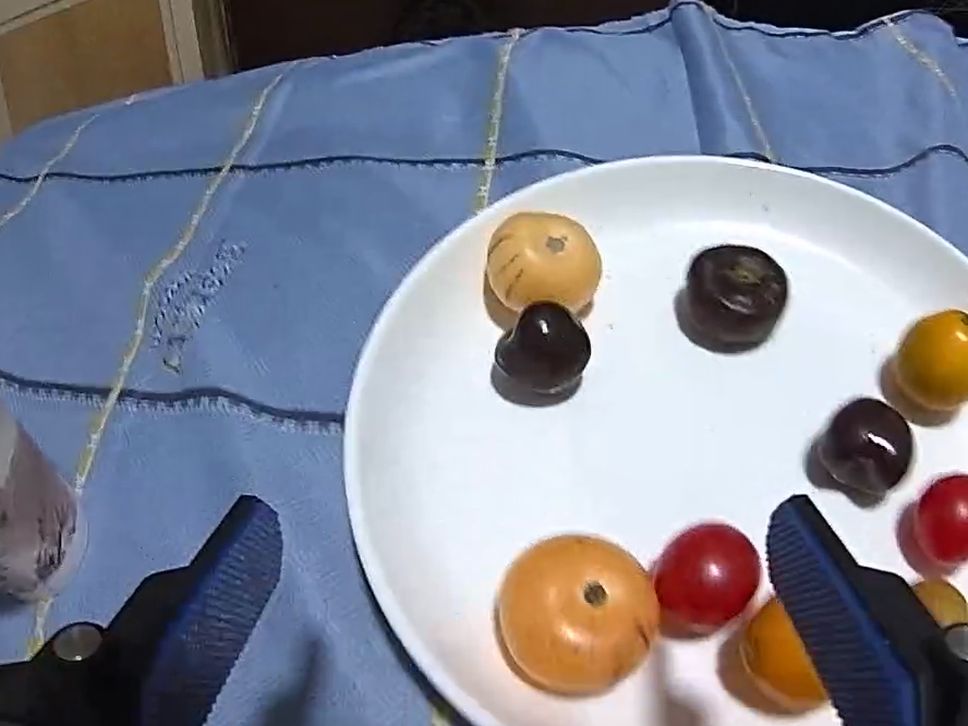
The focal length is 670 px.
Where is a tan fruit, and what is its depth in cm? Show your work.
Pixel: (544, 264)
Edge pixels: (486, 262), (601, 262)
Size in pixels = 601 - 486 = 115 px
Real size ≈ 4.2 cm
Depth = focal length · real size / size in pixels = 670 · 4.2 / 115 = 24.5 cm
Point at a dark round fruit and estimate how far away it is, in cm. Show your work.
Pixel: (544, 351)
Edge pixels: (517, 387), (573, 317)
Size in pixels = √((573 - 517)² + (387 - 317)²) = 90 px
Real size ≈ 3.0 cm
Depth = focal length · real size / size in pixels = 670 · 3.0 / 90 = 22.3 cm
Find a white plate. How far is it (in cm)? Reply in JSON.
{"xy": [642, 438], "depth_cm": 22.6}
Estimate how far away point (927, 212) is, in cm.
29.8
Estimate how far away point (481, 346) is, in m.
0.247
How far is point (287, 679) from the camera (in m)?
0.176
